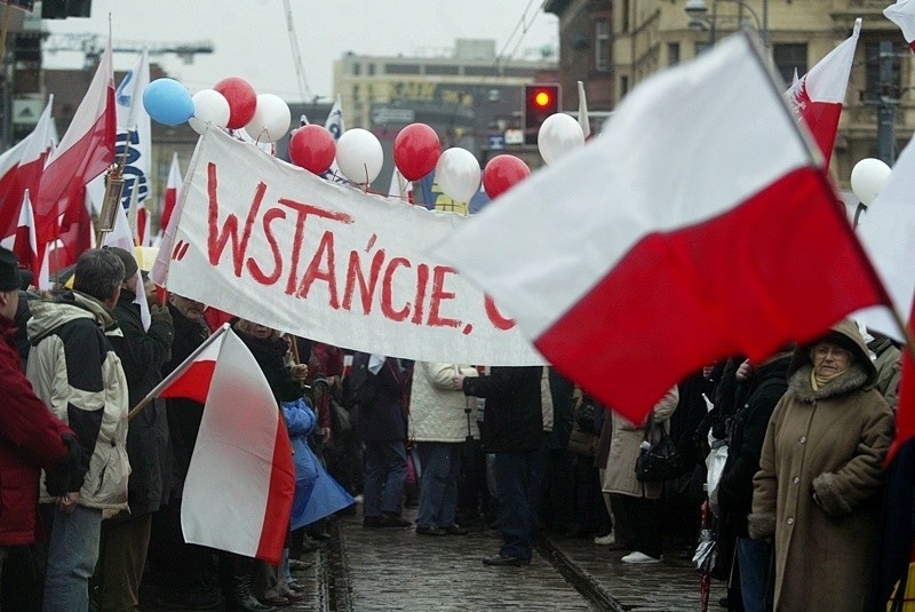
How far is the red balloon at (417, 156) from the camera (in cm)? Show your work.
Opposite edges: (416, 123), (416, 181)
Physical size ≈ 33.2 cm
Size in pixels = 181 - 123 = 58 px
Focal length ≈ 1810 px
Depth = focal length × physical size / size in pixels = 1810 × 33.2 / 58 = 1036.1 cm
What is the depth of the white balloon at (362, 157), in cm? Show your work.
Opposite edges: (360, 128), (360, 185)
Physical size ≈ 32.6 cm
Size in pixels = 185 - 128 = 57 px
Depth = focal length × physical size / size in pixels = 1810 × 32.6 / 57 = 1035.2 cm
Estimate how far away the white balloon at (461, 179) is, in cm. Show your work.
Opposite edges: (458, 147), (458, 203)
Physical size ≈ 31.9 cm
Size in pixels = 203 - 147 = 56 px
Depth = focal length × physical size / size in pixels = 1810 × 31.9 / 56 = 1031.1 cm
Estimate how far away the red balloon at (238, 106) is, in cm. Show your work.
Opposite edges: (235, 76), (235, 129)
Physical size ≈ 29.4 cm
Size in pixels = 129 - 76 = 53 px
Depth = focal length × physical size / size in pixels = 1810 × 29.4 / 53 = 1004.0 cm
